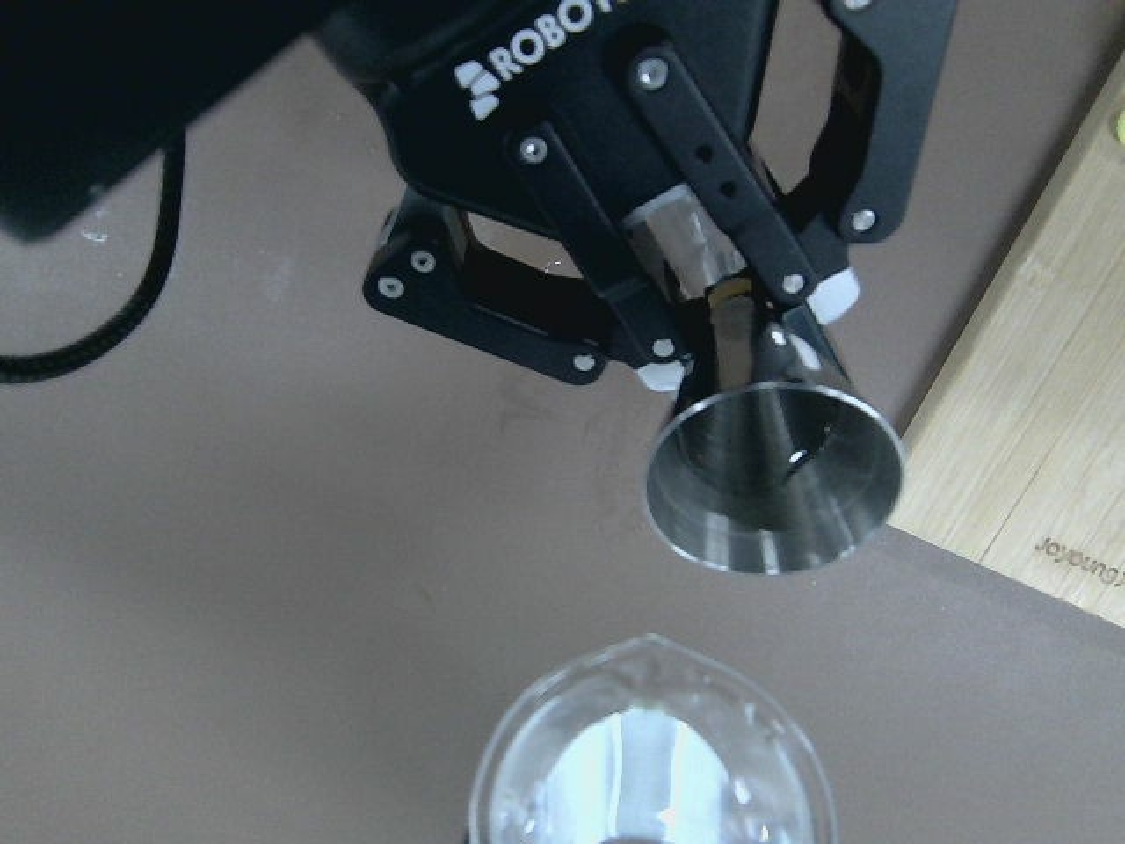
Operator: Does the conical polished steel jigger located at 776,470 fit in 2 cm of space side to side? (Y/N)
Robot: N.
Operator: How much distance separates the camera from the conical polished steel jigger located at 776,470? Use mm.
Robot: 190 mm.
